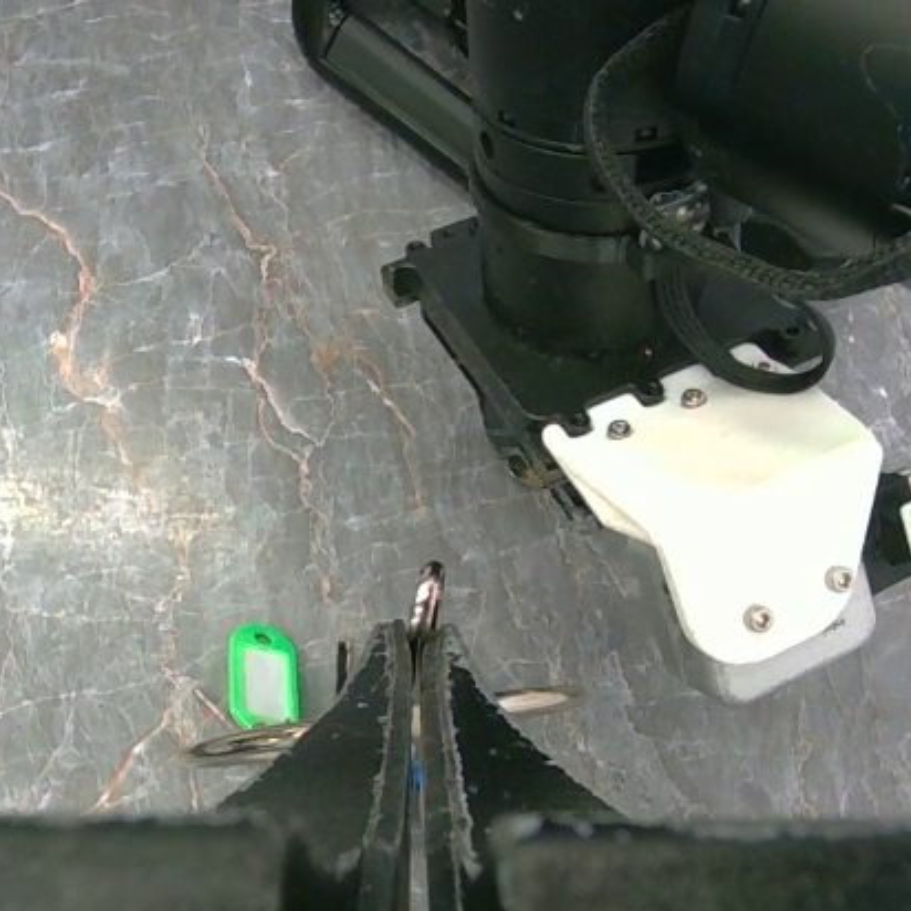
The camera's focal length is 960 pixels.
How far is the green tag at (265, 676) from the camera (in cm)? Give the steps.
Actual span ~ 3.3 cm
Edge pixels: (265, 626), (265, 724)
Span in pixels = 724 - 626 = 98 px
Depth = focal length * actual span / span in pixels = 960 * 3.3 / 98 = 32.3 cm
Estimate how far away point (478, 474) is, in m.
0.350
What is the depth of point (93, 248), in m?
0.342
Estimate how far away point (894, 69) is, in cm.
13.4
